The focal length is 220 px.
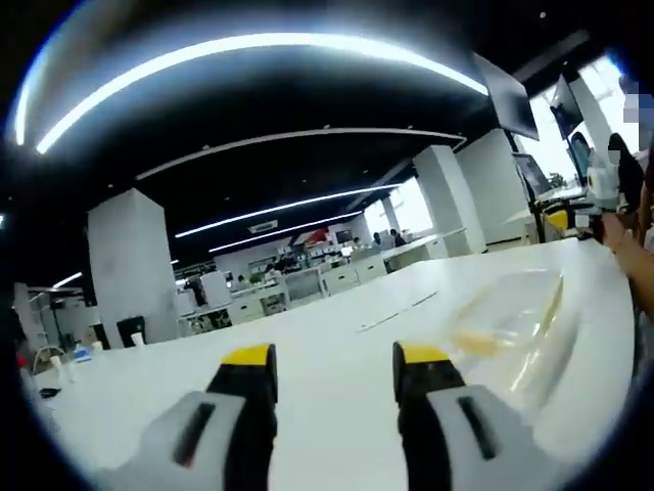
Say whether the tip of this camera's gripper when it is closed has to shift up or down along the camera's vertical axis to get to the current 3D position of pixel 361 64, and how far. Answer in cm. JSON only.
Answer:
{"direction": "up", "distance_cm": 196.2}

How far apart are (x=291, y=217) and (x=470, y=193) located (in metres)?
4.18

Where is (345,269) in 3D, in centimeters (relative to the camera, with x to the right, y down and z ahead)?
(17.6, 31.8, 278.1)

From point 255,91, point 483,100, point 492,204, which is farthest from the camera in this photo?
point 492,204

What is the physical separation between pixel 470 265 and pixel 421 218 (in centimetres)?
465.3

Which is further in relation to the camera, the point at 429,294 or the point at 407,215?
the point at 407,215

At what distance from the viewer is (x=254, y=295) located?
2.25 m

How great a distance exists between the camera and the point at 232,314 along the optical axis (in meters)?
2.11

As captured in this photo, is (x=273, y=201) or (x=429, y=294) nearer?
(x=429, y=294)

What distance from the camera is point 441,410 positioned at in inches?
1.83

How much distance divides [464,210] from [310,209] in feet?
11.47

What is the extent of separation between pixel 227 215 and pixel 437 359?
15.551 ft

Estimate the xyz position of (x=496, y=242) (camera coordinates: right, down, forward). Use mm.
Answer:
(3768, -44, 3925)

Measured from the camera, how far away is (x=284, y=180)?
3750mm

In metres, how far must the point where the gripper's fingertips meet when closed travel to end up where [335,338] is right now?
0.43

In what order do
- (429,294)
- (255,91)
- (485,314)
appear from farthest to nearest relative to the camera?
(255,91)
(429,294)
(485,314)

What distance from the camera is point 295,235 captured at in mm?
5266

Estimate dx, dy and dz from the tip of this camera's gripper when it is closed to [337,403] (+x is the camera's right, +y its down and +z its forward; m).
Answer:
(0.010, 0.172, 0.120)

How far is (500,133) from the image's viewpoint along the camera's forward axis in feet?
10.01

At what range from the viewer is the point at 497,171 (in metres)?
3.47

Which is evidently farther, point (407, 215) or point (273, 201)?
point (407, 215)

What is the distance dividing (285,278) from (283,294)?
0.17 metres

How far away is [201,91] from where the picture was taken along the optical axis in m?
1.37

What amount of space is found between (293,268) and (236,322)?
8.776 ft

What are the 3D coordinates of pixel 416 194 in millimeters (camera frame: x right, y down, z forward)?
(2076, -1232, 4957)

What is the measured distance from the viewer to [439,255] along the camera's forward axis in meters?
3.06

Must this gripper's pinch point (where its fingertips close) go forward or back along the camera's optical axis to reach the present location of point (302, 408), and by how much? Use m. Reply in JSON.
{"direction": "forward", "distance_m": 0.123}
